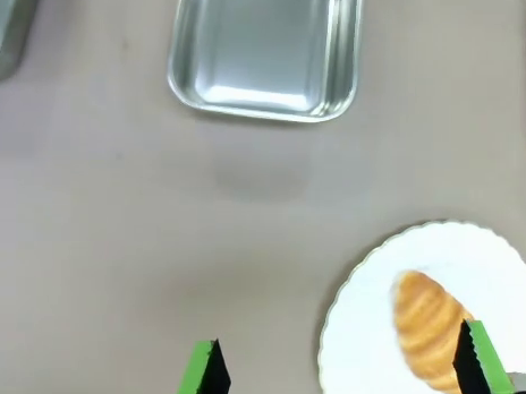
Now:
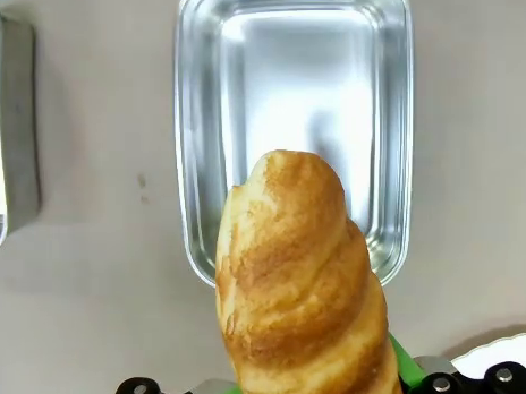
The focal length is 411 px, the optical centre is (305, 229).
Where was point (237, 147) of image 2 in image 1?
[217, 25]
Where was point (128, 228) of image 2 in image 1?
[102, 84]
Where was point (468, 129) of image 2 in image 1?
[399, 41]
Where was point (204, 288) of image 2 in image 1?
[161, 145]
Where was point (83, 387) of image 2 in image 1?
[3, 268]
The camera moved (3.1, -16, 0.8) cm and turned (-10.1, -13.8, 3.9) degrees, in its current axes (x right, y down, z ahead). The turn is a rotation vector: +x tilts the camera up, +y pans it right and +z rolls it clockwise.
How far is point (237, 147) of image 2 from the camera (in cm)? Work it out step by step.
In image 1: (217, 25)
Lens distortion: too large to triangulate
Estimated depth ≈ 27.0 cm
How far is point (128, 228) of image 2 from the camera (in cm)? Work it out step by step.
In image 1: (102, 84)
Lens distortion: too large to triangulate
Estimated depth ≈ 29.1 cm
